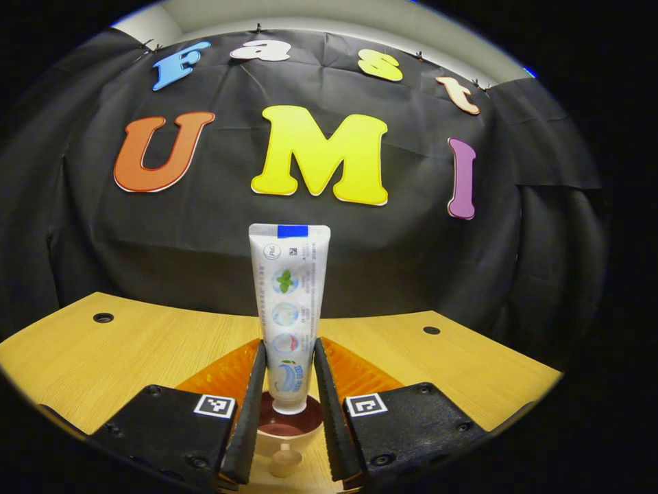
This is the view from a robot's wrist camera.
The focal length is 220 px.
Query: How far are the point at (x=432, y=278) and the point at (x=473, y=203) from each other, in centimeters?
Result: 32.0 centimeters.
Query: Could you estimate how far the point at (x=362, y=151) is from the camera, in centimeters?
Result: 52.6 centimeters.
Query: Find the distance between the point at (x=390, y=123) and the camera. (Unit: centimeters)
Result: 54.5 centimeters.
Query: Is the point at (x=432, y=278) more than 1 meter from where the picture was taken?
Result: Nope.
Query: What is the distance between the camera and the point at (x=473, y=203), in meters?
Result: 0.612 meters.
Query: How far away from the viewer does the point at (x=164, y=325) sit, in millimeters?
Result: 342 millimeters.
